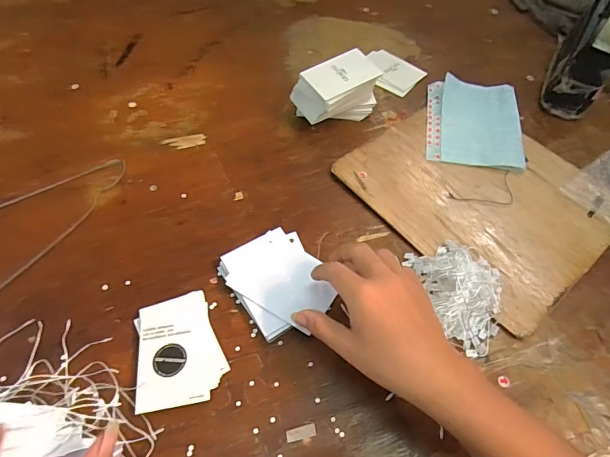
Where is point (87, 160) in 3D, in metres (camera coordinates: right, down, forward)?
(-0.270, -0.086, 0.512)

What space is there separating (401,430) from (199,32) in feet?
2.095

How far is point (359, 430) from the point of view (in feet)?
1.101

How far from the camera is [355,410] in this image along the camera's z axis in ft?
1.132

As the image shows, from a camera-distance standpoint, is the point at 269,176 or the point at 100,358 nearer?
the point at 100,358

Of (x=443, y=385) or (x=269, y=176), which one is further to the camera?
(x=269, y=176)

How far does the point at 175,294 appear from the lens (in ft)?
1.341

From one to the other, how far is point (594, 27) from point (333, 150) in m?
0.408

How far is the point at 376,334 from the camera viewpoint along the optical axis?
0.948ft

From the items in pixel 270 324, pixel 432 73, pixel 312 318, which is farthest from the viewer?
pixel 432 73

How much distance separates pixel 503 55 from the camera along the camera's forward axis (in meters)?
0.616

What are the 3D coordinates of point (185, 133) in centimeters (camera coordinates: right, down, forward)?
(-15.8, -12.7, 53.9)

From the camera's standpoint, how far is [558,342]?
1.215ft

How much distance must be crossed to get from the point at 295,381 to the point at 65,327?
9.03 inches

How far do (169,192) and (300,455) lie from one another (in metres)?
0.323

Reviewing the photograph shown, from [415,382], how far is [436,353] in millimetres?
26

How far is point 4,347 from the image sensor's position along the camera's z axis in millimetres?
388

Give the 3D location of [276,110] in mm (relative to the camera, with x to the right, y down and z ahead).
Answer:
(-39, -168, 563)

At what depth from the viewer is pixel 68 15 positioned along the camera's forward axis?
67.6 cm

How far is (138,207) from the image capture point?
0.471m

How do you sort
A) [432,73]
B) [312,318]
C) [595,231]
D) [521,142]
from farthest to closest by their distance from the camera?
[432,73] → [521,142] → [595,231] → [312,318]

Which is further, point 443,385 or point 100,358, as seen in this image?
point 100,358
